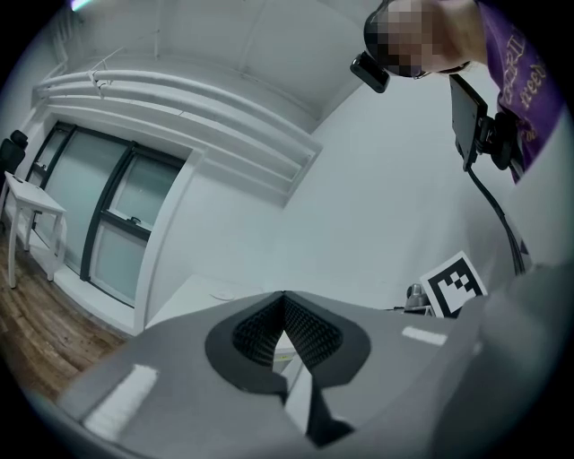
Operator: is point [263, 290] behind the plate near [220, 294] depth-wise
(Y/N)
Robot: Y
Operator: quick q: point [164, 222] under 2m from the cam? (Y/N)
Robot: Y
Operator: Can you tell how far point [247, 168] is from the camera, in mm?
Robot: approx. 1248mm
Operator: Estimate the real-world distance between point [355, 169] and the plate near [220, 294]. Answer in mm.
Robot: approx. 1046mm
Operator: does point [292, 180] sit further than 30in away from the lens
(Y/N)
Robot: Y
